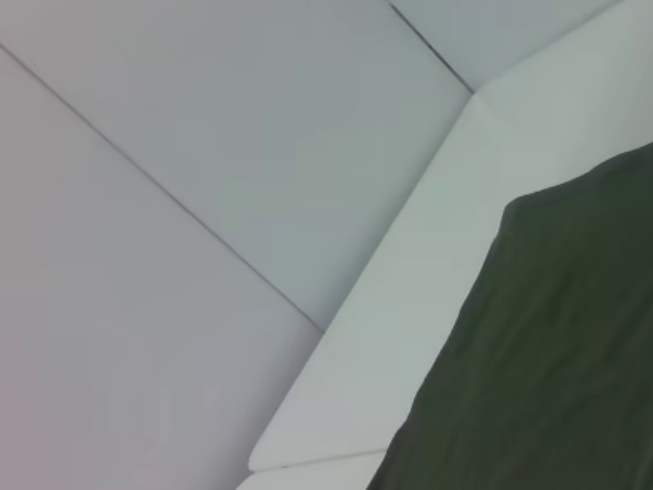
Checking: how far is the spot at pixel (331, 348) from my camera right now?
Depth: 981 mm.
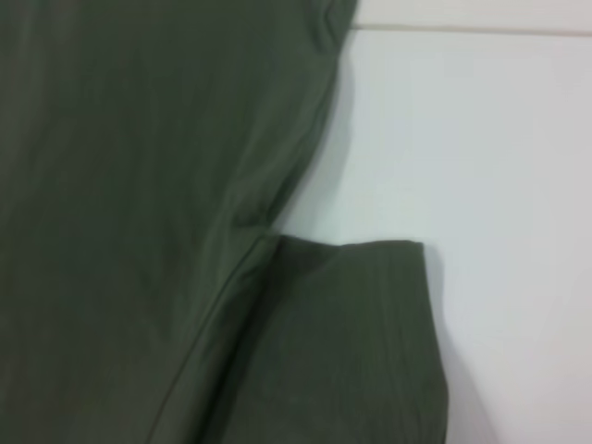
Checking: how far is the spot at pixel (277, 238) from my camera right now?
Depth: 253 mm.
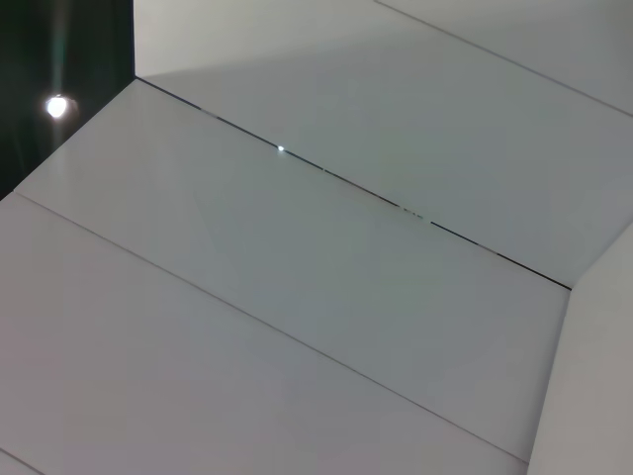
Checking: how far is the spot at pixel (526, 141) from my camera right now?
Depth: 1042 mm.
